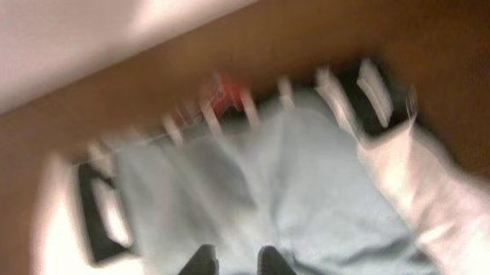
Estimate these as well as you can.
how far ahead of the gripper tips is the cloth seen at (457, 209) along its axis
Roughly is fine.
103 millimetres
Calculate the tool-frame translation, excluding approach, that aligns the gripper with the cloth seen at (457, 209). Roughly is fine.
164 millimetres to the right and 52 millimetres down
